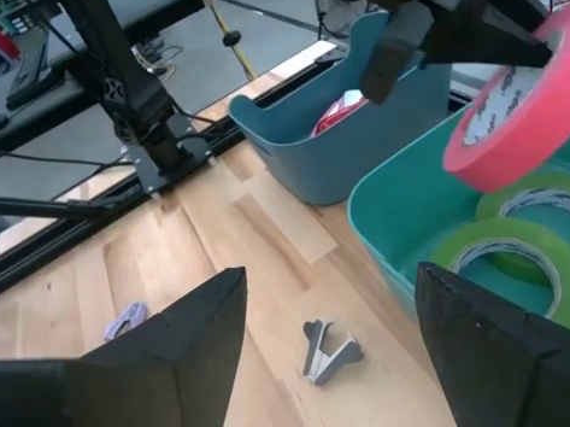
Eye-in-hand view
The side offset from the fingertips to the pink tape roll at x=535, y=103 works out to 10.7 centimetres to the right.
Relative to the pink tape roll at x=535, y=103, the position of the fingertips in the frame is lower.
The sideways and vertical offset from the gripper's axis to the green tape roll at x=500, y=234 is 16.3 centimetres to the right and 7.9 centimetres down.
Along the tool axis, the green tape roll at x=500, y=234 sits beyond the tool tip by 21.0 centimetres.
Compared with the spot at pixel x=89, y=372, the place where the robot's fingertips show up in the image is higher.
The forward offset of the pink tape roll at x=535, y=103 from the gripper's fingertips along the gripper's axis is 10.3 centimetres.
